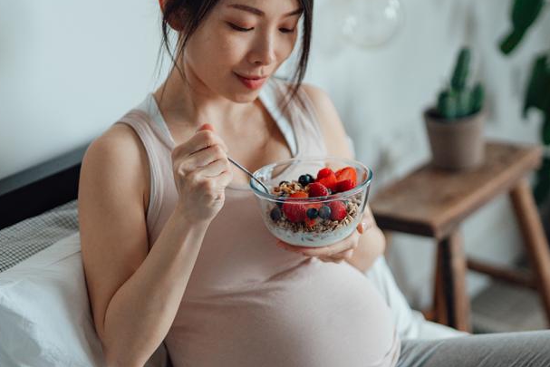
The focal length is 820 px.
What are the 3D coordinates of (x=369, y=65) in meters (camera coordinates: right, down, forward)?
(0.25, -0.31, 2.14)

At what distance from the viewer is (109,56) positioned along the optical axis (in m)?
1.53

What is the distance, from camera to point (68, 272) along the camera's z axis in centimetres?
120

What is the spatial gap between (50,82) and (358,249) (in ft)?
2.02

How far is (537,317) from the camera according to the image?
2.48 meters

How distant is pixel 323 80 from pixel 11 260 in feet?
3.35

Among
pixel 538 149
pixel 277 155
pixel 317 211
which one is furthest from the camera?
pixel 538 149

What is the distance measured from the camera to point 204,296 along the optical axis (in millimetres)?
1229

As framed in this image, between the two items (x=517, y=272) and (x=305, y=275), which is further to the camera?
(x=517, y=272)

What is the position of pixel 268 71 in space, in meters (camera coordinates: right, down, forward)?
(-0.01, -0.17, 1.21)

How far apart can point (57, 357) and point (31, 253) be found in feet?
0.61

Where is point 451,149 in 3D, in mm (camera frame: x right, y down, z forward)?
(445, -87, 2051)

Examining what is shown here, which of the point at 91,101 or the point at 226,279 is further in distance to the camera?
the point at 91,101

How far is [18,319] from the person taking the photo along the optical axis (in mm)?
1117

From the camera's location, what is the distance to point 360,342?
127 cm

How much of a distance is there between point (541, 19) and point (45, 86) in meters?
1.78

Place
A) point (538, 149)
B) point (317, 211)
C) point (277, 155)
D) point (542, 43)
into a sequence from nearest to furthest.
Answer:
point (317, 211) < point (277, 155) < point (538, 149) < point (542, 43)

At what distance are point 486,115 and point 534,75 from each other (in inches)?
7.5

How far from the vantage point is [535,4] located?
2205 mm

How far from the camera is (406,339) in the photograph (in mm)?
1444

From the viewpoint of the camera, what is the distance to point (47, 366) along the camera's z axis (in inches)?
44.8

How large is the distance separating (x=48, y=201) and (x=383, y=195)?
2.98ft

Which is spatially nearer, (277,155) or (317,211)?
(317,211)
